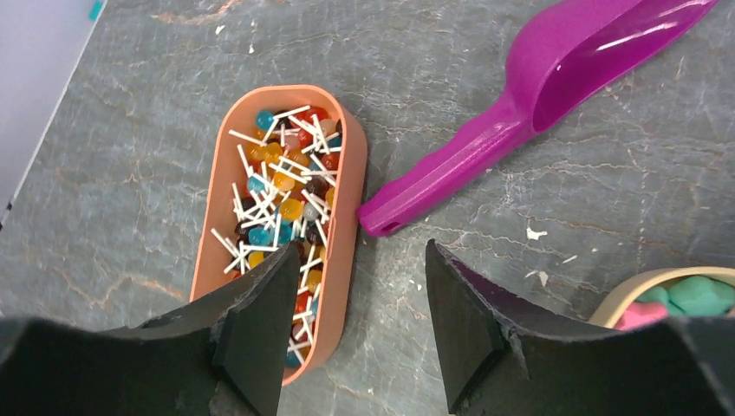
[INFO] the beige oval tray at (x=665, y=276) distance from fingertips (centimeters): 13
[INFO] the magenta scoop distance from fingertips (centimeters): 14
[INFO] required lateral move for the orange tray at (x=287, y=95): left
